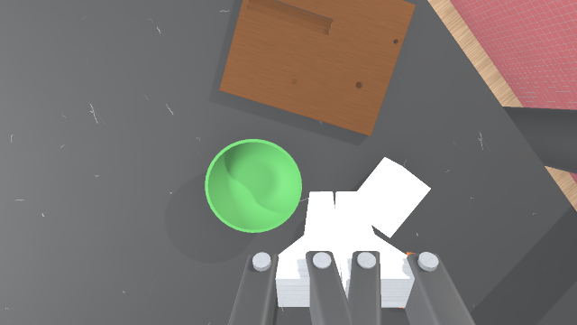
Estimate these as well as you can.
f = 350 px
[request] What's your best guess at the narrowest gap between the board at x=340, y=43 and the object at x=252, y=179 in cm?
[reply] About 4cm.
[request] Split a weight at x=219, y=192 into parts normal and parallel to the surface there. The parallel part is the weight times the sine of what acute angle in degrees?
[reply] About 54 degrees.
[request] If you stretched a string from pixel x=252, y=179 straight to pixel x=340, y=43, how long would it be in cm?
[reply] About 17cm.
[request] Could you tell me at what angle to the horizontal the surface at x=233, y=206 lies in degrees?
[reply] About 47 degrees.
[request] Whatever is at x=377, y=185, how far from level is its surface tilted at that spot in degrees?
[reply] About 90 degrees.
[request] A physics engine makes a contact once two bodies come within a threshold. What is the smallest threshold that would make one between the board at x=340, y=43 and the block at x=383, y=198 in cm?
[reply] About 3cm.
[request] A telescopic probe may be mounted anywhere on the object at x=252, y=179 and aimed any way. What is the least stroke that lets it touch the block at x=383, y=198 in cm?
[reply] About 6cm.
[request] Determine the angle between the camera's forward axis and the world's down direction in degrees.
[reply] About 11 degrees.
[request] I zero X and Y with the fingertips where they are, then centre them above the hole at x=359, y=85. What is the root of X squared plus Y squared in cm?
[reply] About 9cm.
